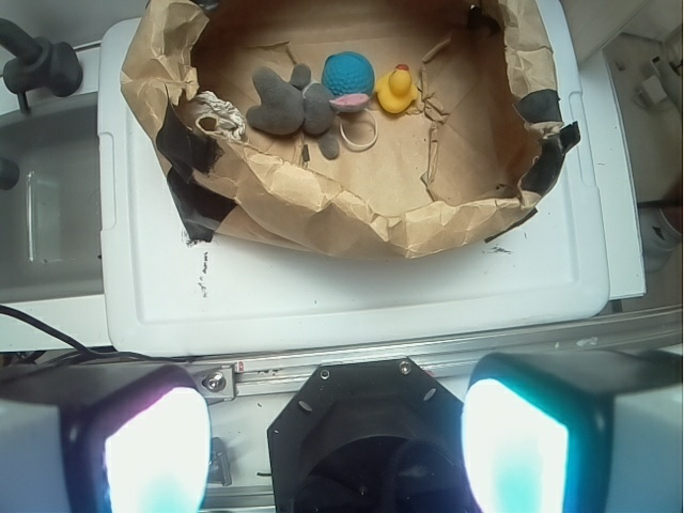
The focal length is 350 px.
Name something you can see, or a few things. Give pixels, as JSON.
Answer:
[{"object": "paper", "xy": [216, 113]}]

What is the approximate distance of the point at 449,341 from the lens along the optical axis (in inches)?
11.50

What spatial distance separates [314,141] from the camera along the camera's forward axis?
28.7cm

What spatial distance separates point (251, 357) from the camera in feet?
0.956

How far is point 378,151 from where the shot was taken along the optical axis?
0.946 feet

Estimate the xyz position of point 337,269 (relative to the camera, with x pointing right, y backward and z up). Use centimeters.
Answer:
(1.0, -29.2, -0.7)

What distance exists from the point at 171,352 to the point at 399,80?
11.26 inches

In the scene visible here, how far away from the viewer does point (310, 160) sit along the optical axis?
0.286m

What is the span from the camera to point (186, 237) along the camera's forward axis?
0.958ft

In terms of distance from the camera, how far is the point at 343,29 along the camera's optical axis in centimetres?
29.0

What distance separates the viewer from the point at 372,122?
28.9 cm

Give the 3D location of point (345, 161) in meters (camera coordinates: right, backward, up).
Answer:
(0.017, -0.287, 0.081)
